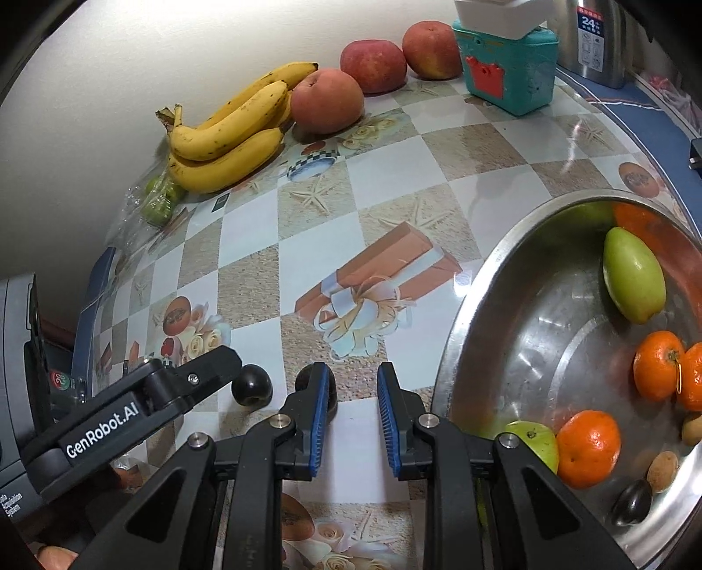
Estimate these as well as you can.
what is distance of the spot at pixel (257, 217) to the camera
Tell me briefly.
Looks like 0.220 m.
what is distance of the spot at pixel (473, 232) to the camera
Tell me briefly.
Looks like 0.145 m.
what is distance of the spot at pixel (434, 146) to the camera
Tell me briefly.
Looks like 0.176 m.
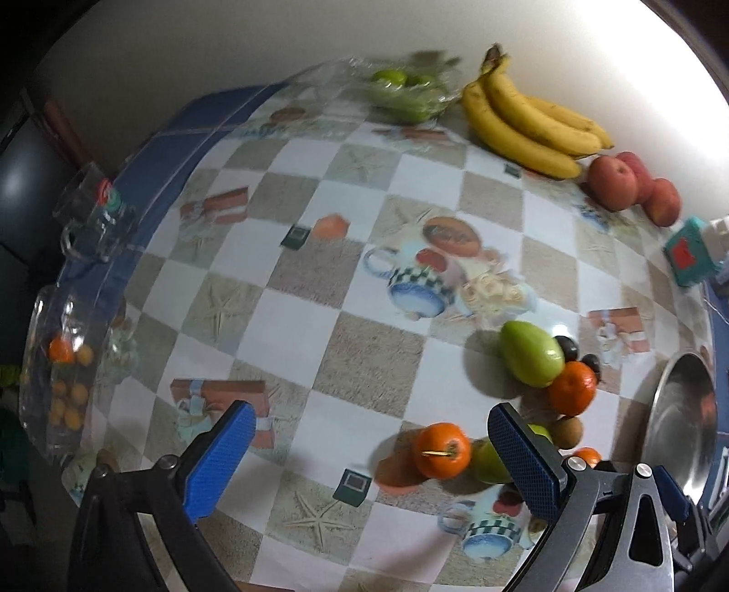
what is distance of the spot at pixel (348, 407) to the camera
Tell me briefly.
Looks like 0.184 m.
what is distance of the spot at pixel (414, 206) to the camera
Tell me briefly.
Looks like 0.235 m.
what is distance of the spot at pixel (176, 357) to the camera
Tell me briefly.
Looks like 0.197 m.
